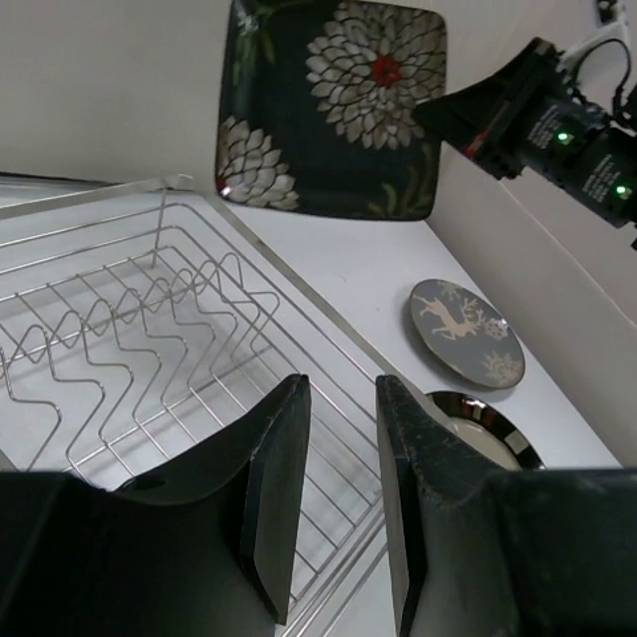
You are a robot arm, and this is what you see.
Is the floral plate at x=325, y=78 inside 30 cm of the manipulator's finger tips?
No
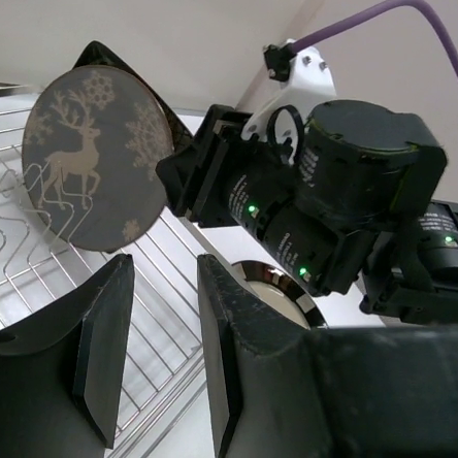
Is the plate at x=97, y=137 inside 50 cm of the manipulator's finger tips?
Yes
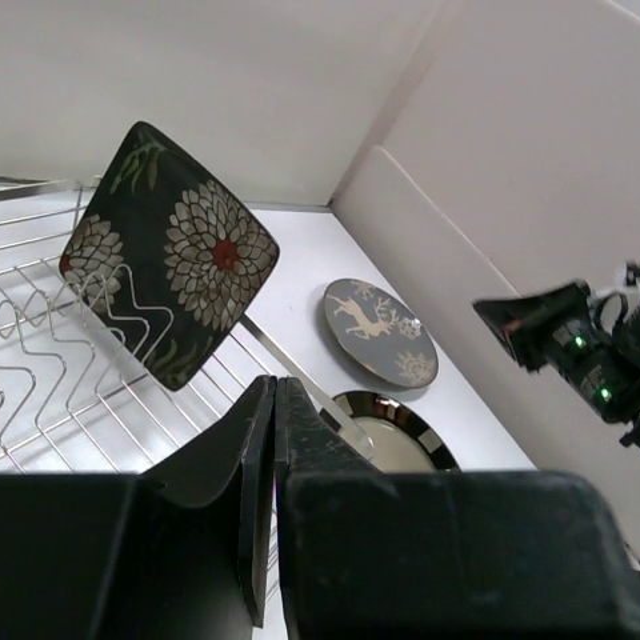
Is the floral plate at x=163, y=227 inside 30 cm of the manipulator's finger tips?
No
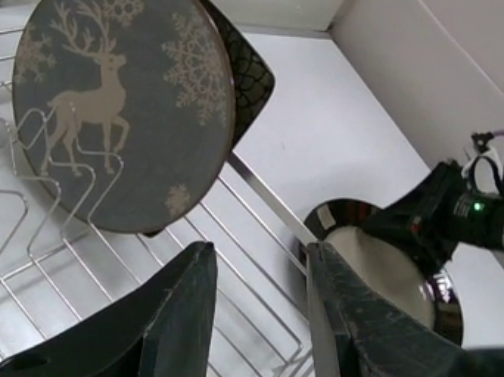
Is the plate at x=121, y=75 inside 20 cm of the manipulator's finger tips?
No
